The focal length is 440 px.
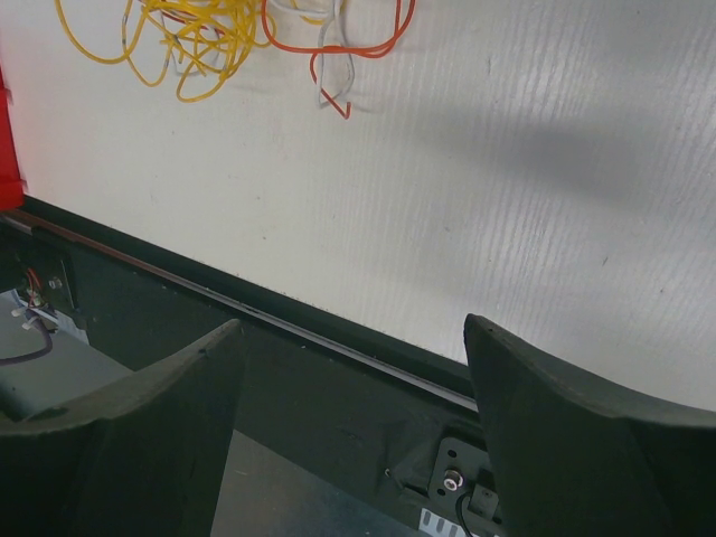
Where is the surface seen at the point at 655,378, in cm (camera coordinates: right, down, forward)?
(15.0, 5.3, 21.9)

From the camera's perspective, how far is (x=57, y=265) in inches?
17.81

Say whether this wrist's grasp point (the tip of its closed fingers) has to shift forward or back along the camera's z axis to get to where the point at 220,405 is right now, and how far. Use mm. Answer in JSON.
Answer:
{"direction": "back", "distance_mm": 30}

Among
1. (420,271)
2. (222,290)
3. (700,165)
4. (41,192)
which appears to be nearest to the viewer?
(700,165)

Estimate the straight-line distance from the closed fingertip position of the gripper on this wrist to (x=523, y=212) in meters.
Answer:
0.120

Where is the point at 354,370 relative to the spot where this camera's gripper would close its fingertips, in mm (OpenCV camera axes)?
(-2, 52, 165)

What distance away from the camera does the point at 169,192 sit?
0.341 meters

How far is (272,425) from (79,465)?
34.2 centimetres

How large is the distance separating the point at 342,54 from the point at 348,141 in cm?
4.6

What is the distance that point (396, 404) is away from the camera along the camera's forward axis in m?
0.306

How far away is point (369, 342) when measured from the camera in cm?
30.3

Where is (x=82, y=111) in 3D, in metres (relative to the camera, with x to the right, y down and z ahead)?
(-0.228, -0.134, 0.355)

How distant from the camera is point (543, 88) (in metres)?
0.195

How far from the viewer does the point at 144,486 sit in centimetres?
7.8

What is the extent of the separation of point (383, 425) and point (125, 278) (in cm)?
27.7

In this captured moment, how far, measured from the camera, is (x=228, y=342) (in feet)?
0.423

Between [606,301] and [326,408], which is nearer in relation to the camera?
[606,301]

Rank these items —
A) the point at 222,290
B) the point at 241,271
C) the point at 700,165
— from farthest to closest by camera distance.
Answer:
1. the point at 222,290
2. the point at 241,271
3. the point at 700,165

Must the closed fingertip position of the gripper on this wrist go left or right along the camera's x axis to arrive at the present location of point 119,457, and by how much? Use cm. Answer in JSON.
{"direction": "left", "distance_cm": 3.7}

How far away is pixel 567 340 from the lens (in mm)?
233

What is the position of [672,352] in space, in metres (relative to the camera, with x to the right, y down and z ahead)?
(0.153, 0.038, 0.210)

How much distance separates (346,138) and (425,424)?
19.6 centimetres

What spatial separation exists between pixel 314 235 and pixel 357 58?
110 mm

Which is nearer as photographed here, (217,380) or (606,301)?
(217,380)

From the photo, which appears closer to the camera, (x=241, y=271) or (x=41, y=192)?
(x=241, y=271)

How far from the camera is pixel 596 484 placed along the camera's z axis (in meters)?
0.069

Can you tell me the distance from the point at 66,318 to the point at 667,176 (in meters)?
0.571
